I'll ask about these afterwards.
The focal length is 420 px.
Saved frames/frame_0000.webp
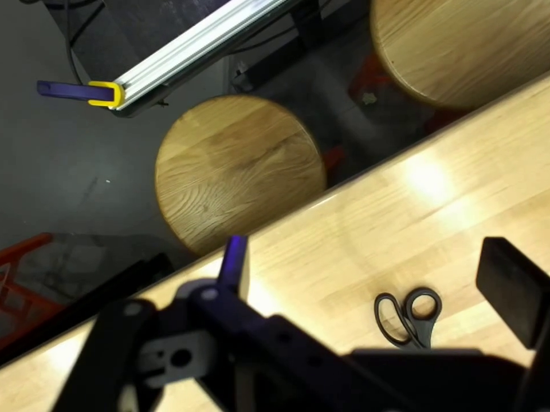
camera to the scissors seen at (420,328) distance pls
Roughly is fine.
44 centimeters.

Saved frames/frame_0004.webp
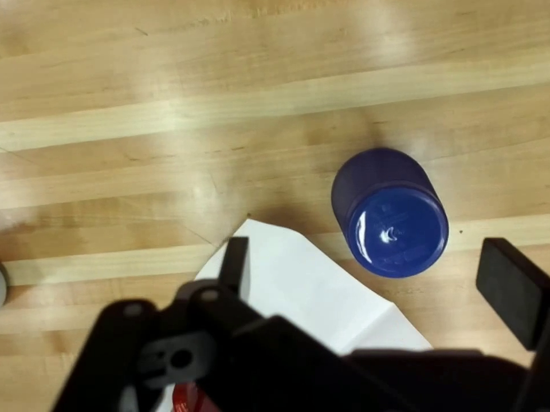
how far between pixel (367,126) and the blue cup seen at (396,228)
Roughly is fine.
12 centimeters.

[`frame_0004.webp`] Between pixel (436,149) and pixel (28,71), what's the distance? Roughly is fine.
34 centimeters.

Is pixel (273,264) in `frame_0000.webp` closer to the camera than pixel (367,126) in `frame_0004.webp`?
Nope.

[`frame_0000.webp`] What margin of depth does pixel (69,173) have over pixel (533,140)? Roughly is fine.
122 centimeters.

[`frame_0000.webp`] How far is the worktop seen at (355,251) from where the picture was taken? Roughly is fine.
45 centimeters.

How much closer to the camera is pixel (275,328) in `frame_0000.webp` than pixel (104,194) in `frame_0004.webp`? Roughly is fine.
29 centimeters.

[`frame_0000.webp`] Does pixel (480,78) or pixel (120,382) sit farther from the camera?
Pixel (480,78).

